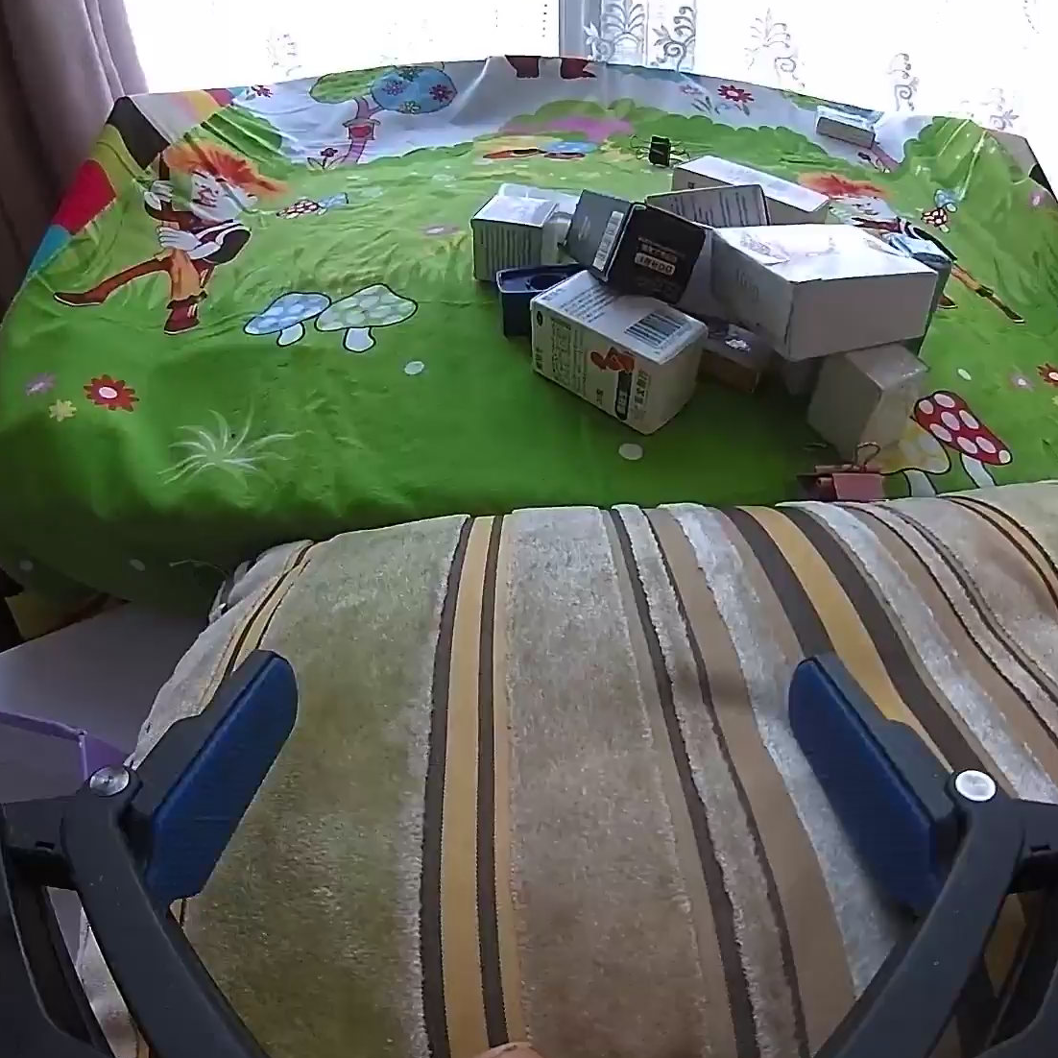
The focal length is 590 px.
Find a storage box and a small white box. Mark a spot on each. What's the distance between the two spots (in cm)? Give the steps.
Storage box: pixel (864, 397), depth ≈ 21.8 cm
Small white box: pixel (629, 354), depth ≈ 22.6 cm
Gap in the image plane ≈ 10.1 cm
Depth gap = 22.6 - 21.8 = 0.8 cm
Distance = √(gap in the image plane² + depth gap²) = √(10.1² + 0.8²) = 10.1 cm
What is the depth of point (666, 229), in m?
0.233
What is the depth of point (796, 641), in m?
0.120
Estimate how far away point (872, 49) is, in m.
0.547
